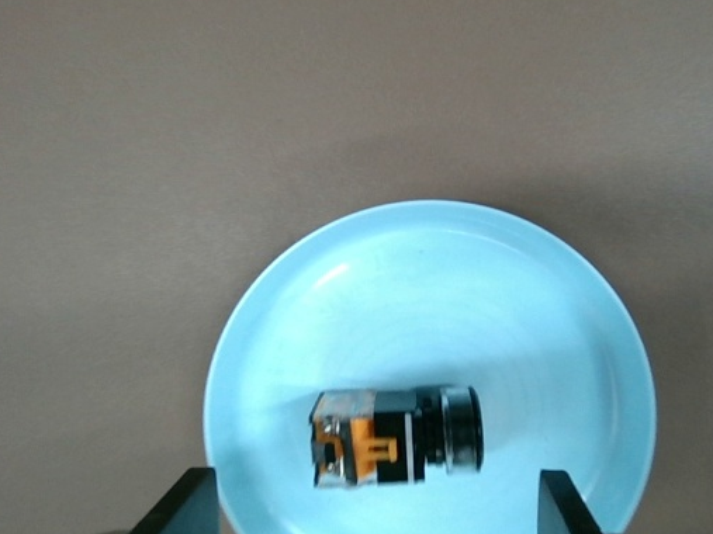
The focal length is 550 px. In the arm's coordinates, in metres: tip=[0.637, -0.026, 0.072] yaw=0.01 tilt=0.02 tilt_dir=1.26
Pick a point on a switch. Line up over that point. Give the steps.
Switch: at (394, 436)
Where the gripper would land: (384, 450)
Gap right in the picture ≈ 0.004 m
Gap up in the picture ≈ 0.006 m
Picture right, in the arm's axes = (cos(yaw), sin(yaw)) = (cos(0.01), sin(0.01)) = (1.000, 0.010)
Picture up, in the arm's axes = (-sin(yaw), cos(yaw)) = (-0.010, 1.000)
Move = gap right · picture right + gap up · picture up = 0.004 · (1.000, 0.010) + 0.006 · (-0.010, 1.000) = (0.004, 0.006) m
Target = tip + move = (0.637, -0.026) + (0.004, 0.006) = (0.641, -0.020) m
Length of the move = √(0.004² + 0.006²) = 0.007 m
Lined up to begin with (within 0.02 m)? 0.007 < 0.02, so yes
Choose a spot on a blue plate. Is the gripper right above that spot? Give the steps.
Blue plate: at (547, 304)
Where the gripper would land: (384, 450)
Gap right in the picture ≈ 0.069 m
Gap up in the picture ≈ 0.052 m
Picture right, in the arm's axes = (cos(yaw), sin(yaw)) = (cos(0.01), sin(0.01)) = (1.000, 0.010)
Picture up, in the arm's axes = (-sin(yaw), cos(yaw)) = (-0.010, 1.000)
Move = gap right · picture right + gap up · picture up = 0.069 · (1.000, 0.010) + 0.052 · (-0.010, 1.000) = (0.068, 0.053) m
Target = tip + move = (0.637, -0.026) + (0.068, 0.053) = (0.705, 0.027) m
Length of the move = √(0.068² + 0.053²) = 0.086 m
Lined up (within 0.02 m)? 0.086 ≥ 0.02, so no
